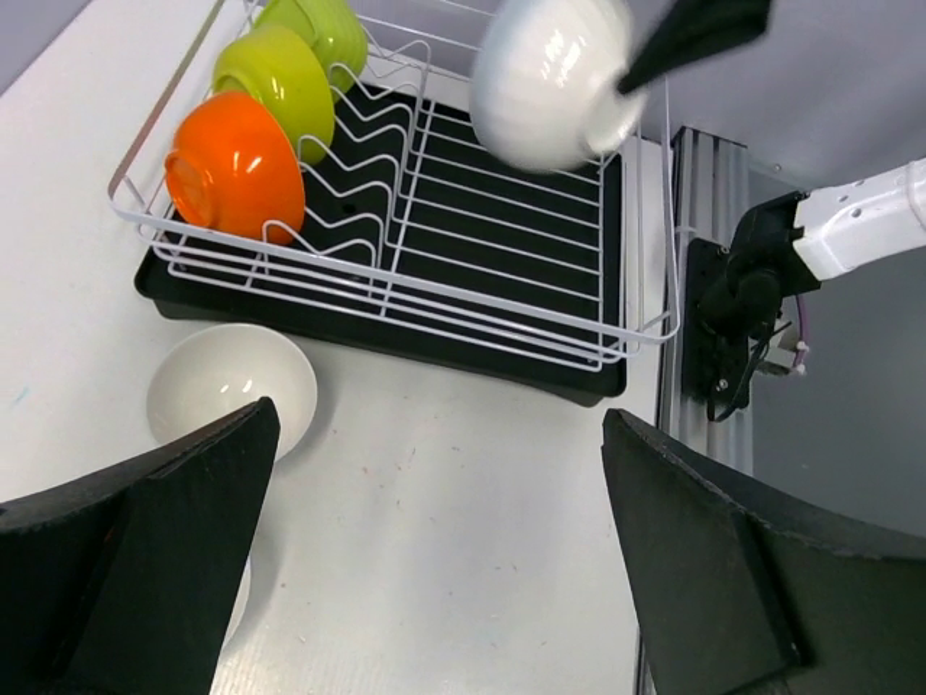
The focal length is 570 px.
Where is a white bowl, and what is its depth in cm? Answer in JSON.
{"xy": [229, 365], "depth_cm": 43.6}
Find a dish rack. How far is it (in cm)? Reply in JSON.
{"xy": [431, 252], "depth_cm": 50.3}
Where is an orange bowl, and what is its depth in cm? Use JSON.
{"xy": [233, 167], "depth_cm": 38.2}
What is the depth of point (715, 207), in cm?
68.5
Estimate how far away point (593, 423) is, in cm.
52.7
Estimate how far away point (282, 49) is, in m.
0.433
